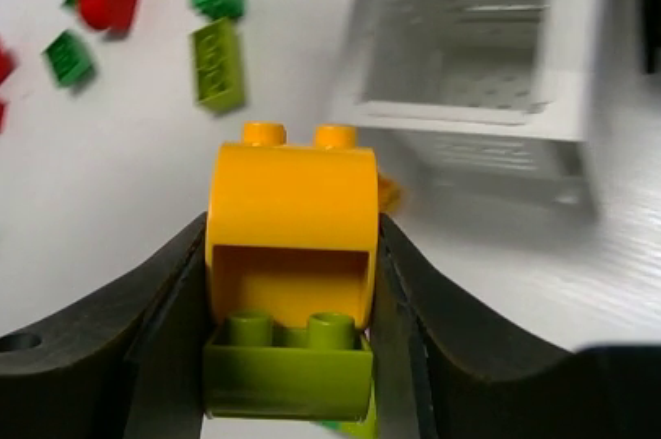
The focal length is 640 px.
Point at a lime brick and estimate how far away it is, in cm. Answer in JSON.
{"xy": [215, 44], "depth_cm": 47.7}
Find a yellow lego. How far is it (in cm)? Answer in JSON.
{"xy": [292, 218], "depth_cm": 11.9}
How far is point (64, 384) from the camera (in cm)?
5.5
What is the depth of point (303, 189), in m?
0.122
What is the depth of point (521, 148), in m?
0.292
